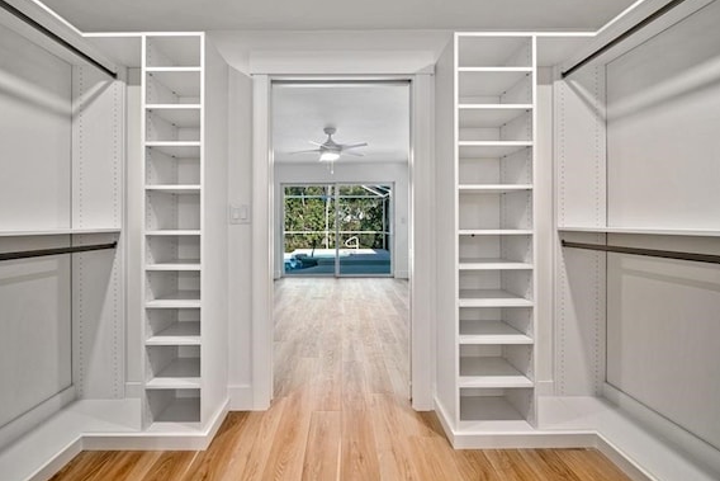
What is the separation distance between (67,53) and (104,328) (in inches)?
59.7

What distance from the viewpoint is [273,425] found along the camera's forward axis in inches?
96.9

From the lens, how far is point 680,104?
2.05m

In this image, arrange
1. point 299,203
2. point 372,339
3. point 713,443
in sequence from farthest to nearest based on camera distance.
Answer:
point 299,203 → point 372,339 → point 713,443

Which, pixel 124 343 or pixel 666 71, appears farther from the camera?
pixel 124 343

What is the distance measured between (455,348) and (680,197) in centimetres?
126

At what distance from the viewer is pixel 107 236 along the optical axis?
8.26 ft

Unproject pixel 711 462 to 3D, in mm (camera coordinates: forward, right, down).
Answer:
(1917, 1502, 948)

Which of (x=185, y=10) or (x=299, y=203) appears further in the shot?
(x=299, y=203)

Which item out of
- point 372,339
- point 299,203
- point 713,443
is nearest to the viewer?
point 713,443

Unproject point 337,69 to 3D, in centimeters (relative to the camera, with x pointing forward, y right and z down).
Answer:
(267, -14, -106)

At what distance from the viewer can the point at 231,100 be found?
2.62m

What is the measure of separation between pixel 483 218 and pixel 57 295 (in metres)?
2.51

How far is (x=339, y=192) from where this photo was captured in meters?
9.41

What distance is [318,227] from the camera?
9.62 meters

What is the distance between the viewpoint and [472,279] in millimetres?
2767

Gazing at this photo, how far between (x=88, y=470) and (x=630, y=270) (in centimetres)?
293

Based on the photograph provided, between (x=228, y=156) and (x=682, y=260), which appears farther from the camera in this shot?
(x=228, y=156)

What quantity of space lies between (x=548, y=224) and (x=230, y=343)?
2.07 m

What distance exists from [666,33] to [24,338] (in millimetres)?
3457

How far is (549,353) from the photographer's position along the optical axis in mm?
2664

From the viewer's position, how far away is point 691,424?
6.67 ft

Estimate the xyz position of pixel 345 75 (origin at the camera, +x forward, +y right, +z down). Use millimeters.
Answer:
(2697, -94, -1036)
